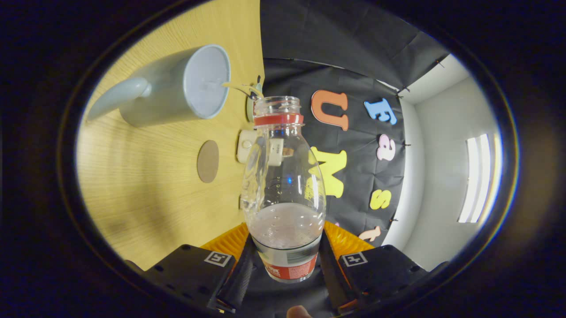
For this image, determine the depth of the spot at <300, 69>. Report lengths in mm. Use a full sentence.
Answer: The camera is separated from the spot at <300, 69> by 872 millimeters.
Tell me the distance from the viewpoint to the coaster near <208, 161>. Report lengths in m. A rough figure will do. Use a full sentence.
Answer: In camera coordinates, the coaster near <208, 161> has a depth of 0.29 meters.
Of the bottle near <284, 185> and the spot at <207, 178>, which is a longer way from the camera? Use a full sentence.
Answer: From the camera's viewpoint, the farther of the bottle near <284, 185> and the spot at <207, 178> is the spot at <207, 178>.
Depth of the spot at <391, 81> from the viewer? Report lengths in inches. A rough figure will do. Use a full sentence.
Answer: The spot at <391, 81> appears at a camera distance of 38 inches.
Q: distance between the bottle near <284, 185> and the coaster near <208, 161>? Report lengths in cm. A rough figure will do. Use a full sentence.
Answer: The direct distance between the bottle near <284, 185> and the coaster near <208, 161> works out to 27 centimeters.
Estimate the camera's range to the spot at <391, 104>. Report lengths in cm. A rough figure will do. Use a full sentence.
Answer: The distance between the lens and the spot at <391, 104> is 111 centimeters.
